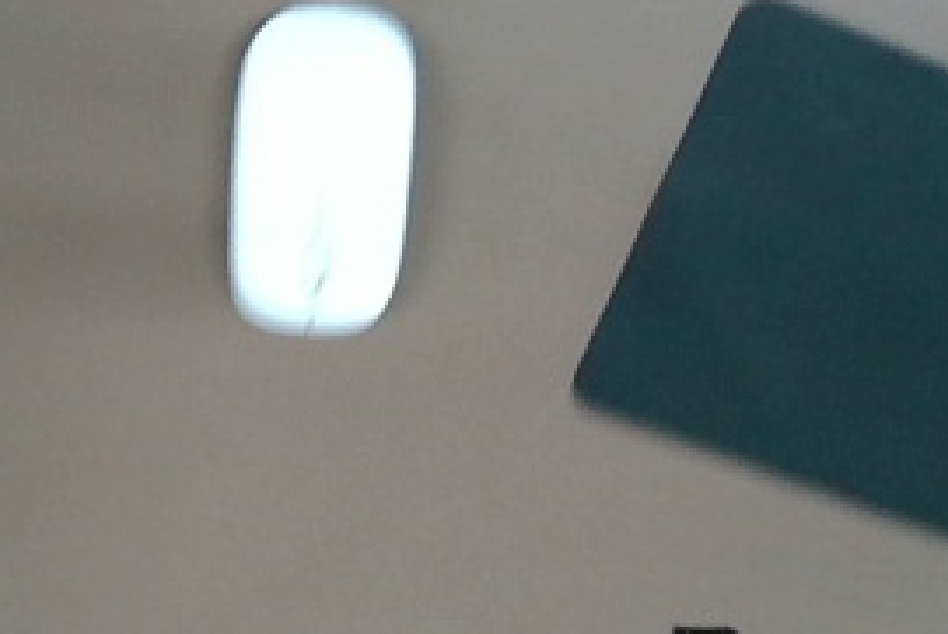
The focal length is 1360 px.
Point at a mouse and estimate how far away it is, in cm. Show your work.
Pixel: (330, 75)
Edges: (312, 336), (331, 0)
Apparent span = sqrt((331 - 312)^2 + (336 - 0)^2) = 337 px
Actual span ≈ 12.0 cm
Depth = focal length * actual span / apparent span = 1360 * 12.0 / 337 = 48.4 cm
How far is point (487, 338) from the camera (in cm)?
49.4
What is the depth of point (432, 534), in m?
0.511
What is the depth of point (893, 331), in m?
0.494
